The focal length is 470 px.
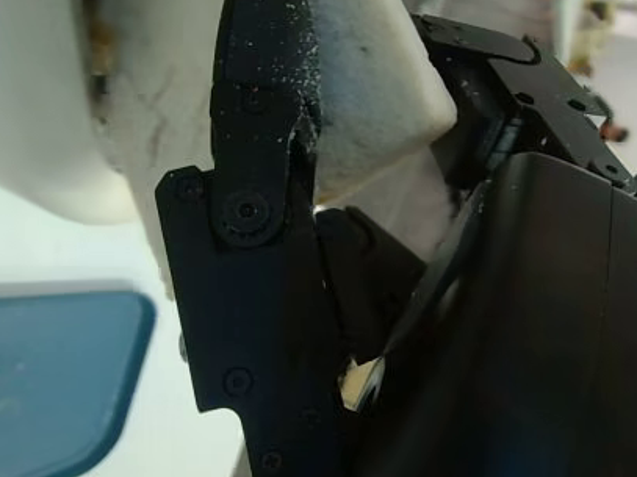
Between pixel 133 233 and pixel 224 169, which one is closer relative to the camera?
pixel 224 169

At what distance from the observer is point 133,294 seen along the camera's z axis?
1.320ft

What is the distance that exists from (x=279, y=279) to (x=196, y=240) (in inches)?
0.59

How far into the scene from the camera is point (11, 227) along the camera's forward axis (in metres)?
0.307

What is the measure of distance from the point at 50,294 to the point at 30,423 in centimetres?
10.5

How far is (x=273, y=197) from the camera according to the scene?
7.9 cm

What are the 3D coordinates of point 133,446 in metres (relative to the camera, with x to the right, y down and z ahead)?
(-0.182, 0.206, 0.477)

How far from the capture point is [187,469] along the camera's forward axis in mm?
574

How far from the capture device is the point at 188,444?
55.8 cm

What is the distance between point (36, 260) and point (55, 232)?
0.070ft

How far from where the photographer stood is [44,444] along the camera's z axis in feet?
1.252

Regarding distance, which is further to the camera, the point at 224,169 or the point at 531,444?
the point at 224,169

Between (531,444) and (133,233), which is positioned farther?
(133,233)

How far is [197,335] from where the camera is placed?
0.078 m

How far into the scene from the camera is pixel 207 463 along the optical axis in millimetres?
610

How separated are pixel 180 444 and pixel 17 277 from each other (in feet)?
1.020

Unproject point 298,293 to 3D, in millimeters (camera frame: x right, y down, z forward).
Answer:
(-3, 9, 77)

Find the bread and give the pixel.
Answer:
[352, 66]
